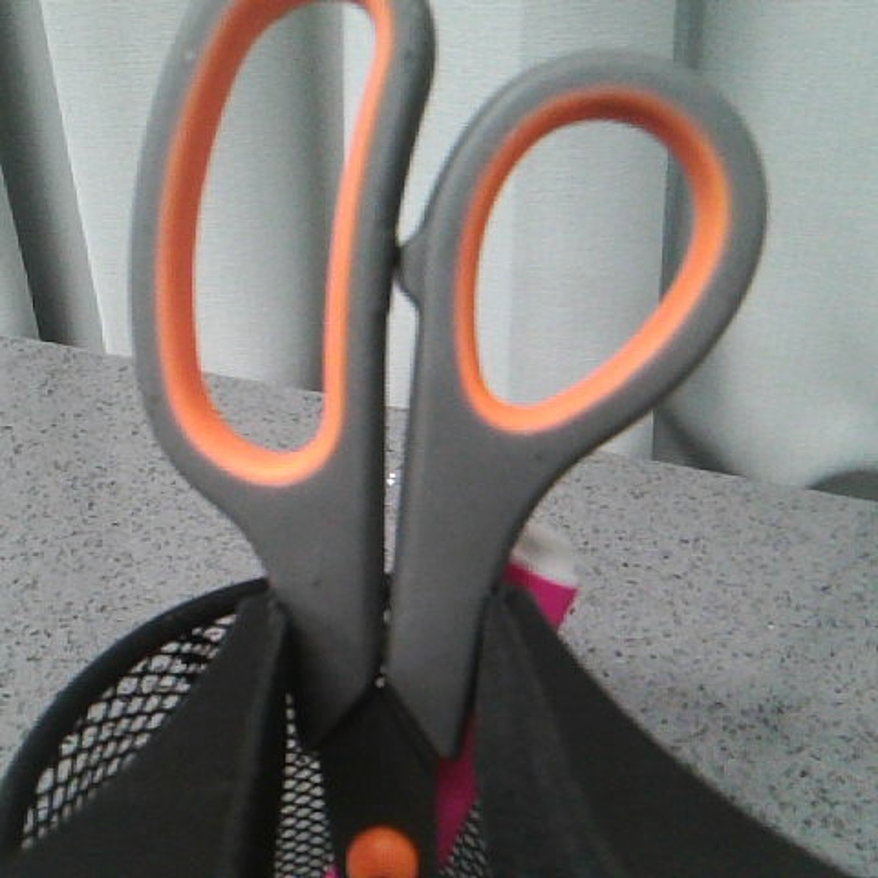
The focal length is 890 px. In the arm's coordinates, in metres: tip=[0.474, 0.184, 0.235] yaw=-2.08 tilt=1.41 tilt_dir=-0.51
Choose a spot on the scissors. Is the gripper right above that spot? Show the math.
Scissors: pixel (450, 467)
Going straight down, the gripper lands at: (392, 663)
Error right in the picture ~ 0.007 m
Error up in the picture ~ -0.003 m
Picture right, in the arm's axes = (cos(yaw), sin(yaw)) = (cos(-2.08), sin(-2.08)) = (-0.487, -0.873)
Picture up, in the arm's axes = (-sin(yaw), cos(yaw)) = (0.873, -0.487)
Move = error right * picture right + error up * picture up = 0.007 * (-0.487, -0.873) + (-0.003) * (0.873, -0.487) = (-0.006, -0.005) m
New position = tip + move = (0.474, 0.184) + (-0.006, -0.005) = (0.468, 0.179) m
Length of the move = sqrt((-0.006)**2 + (-0.005)**2) = 0.008 m
Lined up (within 0.02 m)? 0.008 < 0.02, so yes
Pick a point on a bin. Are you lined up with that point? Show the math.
Bin: pixel (105, 732)
Going straight down, the gripper lands at: (392, 663)
Error right in the picture ~ -0.044 m
Error up in the picture ~ 0.012 m, ignoring height (the point only appears below the landing spot because of the viewpoint)
Picture right, in the arm's axes = (cos(yaw), sin(yaw)) = (cos(-2.08), sin(-2.08)) = (-0.487, -0.873)
Picture up, in the arm's axes = (-sin(yaw), cos(yaw)) = (0.873, -0.487)
Move = error right * picture right + error up * picture up = -0.044 * (-0.487, -0.873) + 0.012 * (0.873, -0.487) = (0.032, 0.033) m
New position = tip + move = (0.474, 0.184) + (0.032, 0.033) = (0.506, 0.217) m
Length of the move = sqrt(0.032**2 + 0.033**2) = 0.046 m
Lined up (within 0.02 m)? 0.046 >= 0.02, so no
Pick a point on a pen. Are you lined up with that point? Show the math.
Pen: pixel (538, 586)
Going straight down, the gripper lands at: (392, 663)
Error right in the picture ~ 0.020 m
Error up in the picture ~ 0.007 m
Picture right, in the arm's axes = (cos(yaw), sin(yaw)) = (cos(-2.08), sin(-2.08)) = (-0.487, -0.873)
Picture up, in the arm's axes = (-sin(yaw), cos(yaw)) = (0.873, -0.487)
Move = error right * picture right + error up * picture up = 0.020 * (-0.487, -0.873) + 0.007 * (0.873, -0.487) = (-0.004, -0.021) m
New position = tip + move = (0.474, 0.184) + (-0.004, -0.021) = (0.470, 0.163) m
Length of the move = sqrt((-0.004)**2 + (-0.021)**2) = 0.021 m
Lined up (within 0.02 m)? 0.021 >= 0.02, so no
